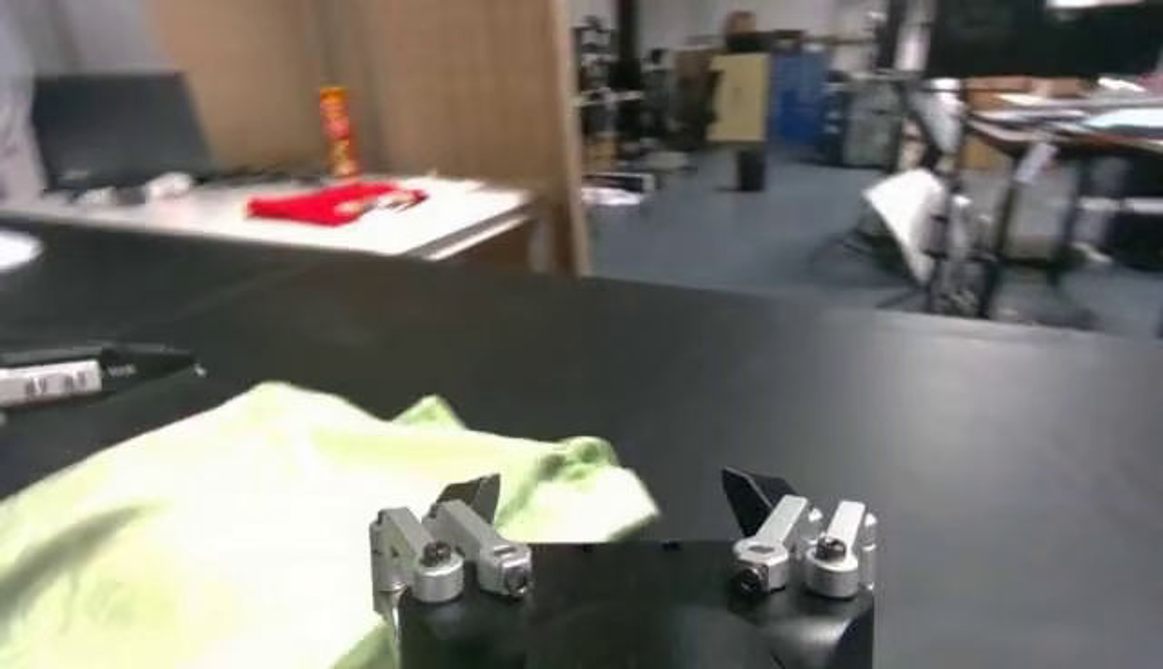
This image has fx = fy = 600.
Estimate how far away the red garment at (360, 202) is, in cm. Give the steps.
Physical size ≈ 28.0 cm
Edges: (261, 218), (423, 192)
Apparent size = √((423 − 261)² + (218 − 192)²) = 164 px
Depth = focal length × physical size / apparent size = 600 × 28.0 / 164 = 102.4 cm
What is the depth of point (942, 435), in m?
0.355
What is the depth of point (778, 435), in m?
0.368
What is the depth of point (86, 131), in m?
1.308
